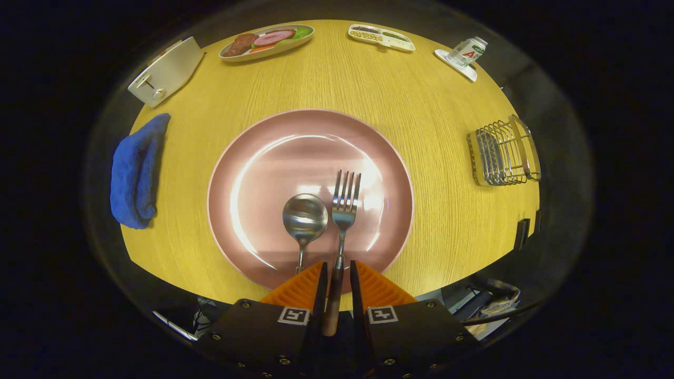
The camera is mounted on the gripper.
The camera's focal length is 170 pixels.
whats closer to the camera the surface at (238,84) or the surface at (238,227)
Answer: the surface at (238,227)
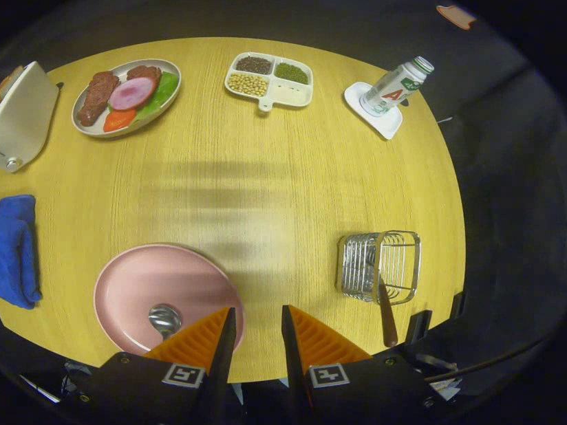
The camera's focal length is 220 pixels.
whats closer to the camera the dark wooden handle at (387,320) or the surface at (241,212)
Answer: the dark wooden handle at (387,320)
